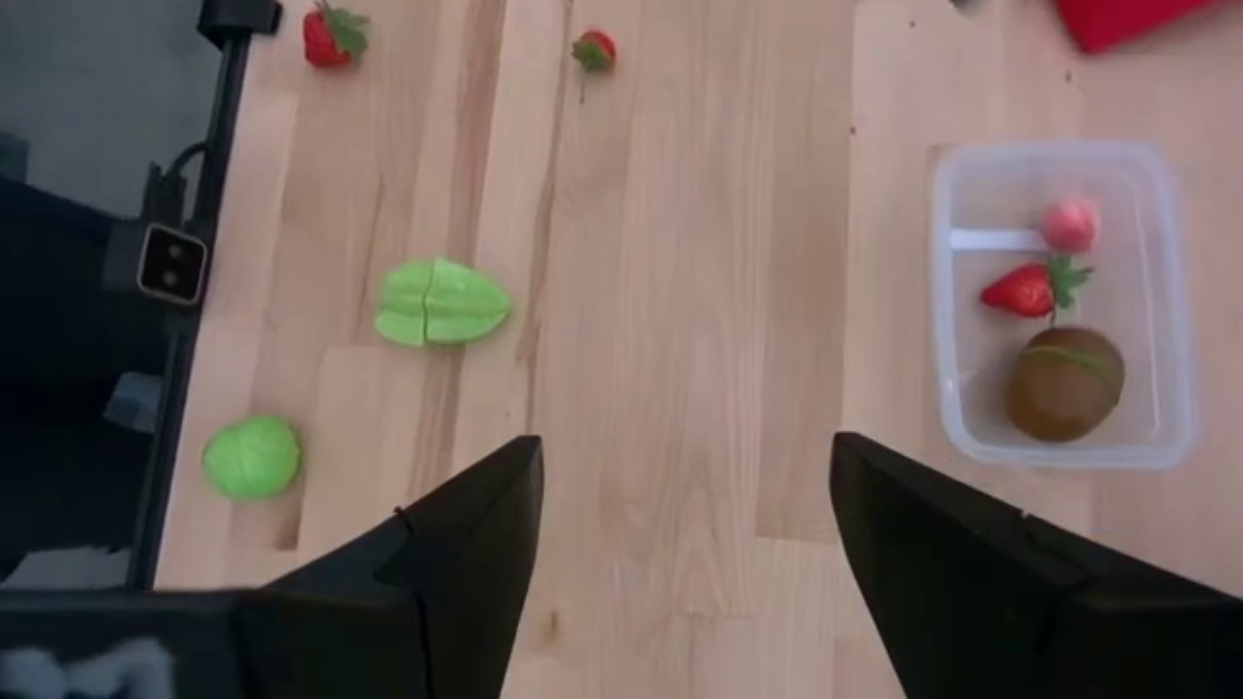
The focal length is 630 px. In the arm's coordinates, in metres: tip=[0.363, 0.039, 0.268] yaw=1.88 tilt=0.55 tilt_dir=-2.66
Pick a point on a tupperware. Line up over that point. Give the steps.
Tupperware: at (1059, 299)
Going straight down, the gripper lands at: (688, 467)
Error right in the image ≈ 0.208 m
Error up in the image ≈ 0.091 m
Image right, in the arm's axes = (cos(yaw), sin(yaw)) = (cos(1.88), sin(1.88)) = (-0.304, 0.953)
Image up, in the arm's axes = (-sin(yaw), cos(yaw)) = (-0.953, -0.304)
Move = error right × image right + error up × image up = 0.208 × (-0.304, 0.953) + 0.091 × (-0.953, -0.304) = (-0.150, 0.171) m
Target = tip + move = (0.363, 0.039) + (-0.150, 0.171) = (0.213, 0.210) m
Distance to move = √((-0.150)² + 0.171²) = 0.227 m
Lined up to begin with (within 0.02 m)? 0.227 ≥ 0.02, so no
